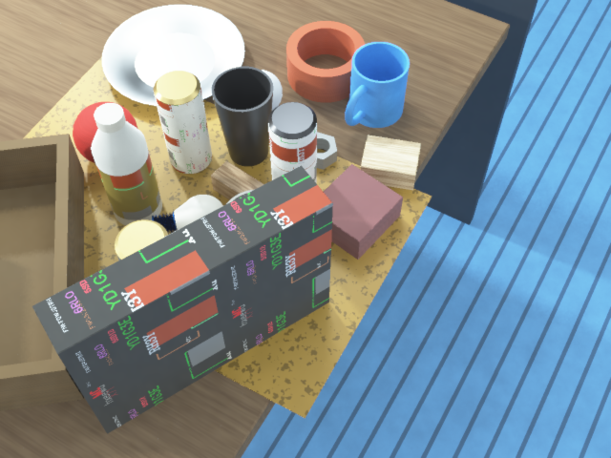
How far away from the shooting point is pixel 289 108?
87.8 centimetres

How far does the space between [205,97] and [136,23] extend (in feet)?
0.588

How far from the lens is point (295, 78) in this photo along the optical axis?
1.053 metres

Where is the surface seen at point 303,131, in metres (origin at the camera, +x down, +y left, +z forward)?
(-0.105, 0.003, 0.860)

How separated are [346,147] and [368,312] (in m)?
0.620

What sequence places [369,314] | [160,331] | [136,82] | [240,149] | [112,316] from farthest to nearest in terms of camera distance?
[369,314] > [136,82] > [240,149] > [160,331] > [112,316]

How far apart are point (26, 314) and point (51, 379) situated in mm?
129

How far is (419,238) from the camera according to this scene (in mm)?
1670

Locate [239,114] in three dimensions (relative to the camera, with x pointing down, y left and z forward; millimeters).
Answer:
(-130, 75, 906)

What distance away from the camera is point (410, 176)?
959 millimetres

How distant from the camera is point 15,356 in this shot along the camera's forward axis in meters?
0.859

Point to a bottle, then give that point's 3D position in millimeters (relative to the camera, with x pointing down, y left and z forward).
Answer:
(125,166), at (-67, 193, 860)

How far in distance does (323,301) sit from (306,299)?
0.116ft

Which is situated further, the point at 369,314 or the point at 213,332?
the point at 369,314

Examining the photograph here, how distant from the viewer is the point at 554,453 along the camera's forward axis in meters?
1.418

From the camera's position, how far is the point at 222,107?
2.975 feet

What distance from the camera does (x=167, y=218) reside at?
35.95 inches

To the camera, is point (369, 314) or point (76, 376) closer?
point (76, 376)

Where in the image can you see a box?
[194, 298]
